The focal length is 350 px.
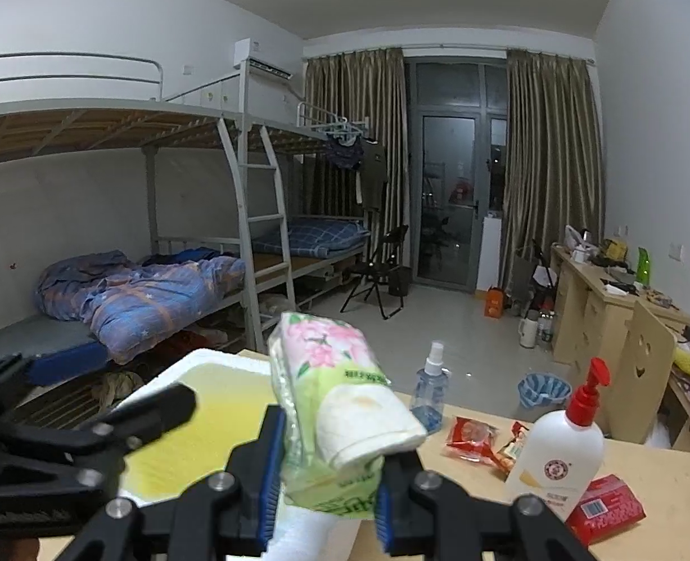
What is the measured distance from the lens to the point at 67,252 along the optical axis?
170.3 centimetres

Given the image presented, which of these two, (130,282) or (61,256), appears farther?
(61,256)

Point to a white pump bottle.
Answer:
[559,450]

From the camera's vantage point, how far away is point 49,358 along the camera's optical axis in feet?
0.48

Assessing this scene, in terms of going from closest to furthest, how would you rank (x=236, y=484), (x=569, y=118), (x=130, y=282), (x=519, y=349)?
1. (x=236, y=484)
2. (x=130, y=282)
3. (x=519, y=349)
4. (x=569, y=118)

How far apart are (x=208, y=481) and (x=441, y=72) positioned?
4.16 metres

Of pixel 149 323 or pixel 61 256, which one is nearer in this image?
pixel 149 323

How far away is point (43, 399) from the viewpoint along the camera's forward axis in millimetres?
1136

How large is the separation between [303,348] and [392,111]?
3833mm

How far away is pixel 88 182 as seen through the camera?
1781mm

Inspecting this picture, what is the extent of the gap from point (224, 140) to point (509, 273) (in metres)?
2.82

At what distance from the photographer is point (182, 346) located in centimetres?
171.4

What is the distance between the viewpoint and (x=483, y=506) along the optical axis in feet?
0.22

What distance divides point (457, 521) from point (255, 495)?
4.7 centimetres

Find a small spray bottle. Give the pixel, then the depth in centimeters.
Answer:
(432,389), 40.8 centimeters

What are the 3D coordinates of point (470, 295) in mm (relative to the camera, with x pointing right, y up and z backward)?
(1383, -139, -3622)

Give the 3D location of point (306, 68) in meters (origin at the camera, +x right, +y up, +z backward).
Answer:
(-0.422, 2.666, -3.715)

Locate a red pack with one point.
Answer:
[607,507]

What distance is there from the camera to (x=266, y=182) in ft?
11.42

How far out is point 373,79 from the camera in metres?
3.40
